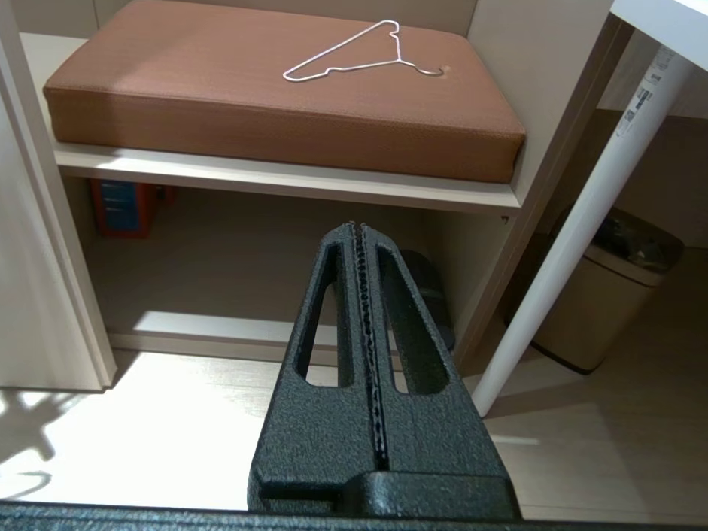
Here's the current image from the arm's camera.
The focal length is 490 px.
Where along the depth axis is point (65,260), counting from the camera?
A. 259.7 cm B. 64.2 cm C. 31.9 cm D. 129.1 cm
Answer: B.
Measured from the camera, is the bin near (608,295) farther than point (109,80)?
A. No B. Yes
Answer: B.
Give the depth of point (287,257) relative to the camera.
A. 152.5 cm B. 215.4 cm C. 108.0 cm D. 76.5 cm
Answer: C.
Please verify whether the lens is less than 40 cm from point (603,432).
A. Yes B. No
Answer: B.
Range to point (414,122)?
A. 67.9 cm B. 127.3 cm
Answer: A.
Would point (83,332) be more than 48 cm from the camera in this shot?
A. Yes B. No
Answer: A.
